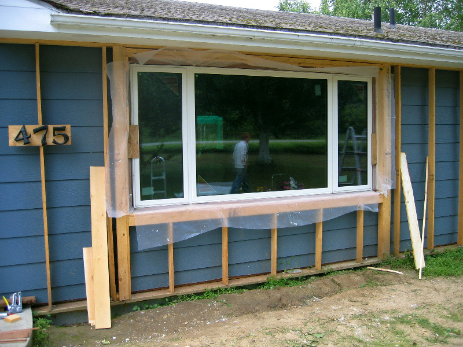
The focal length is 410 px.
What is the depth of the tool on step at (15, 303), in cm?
346.5
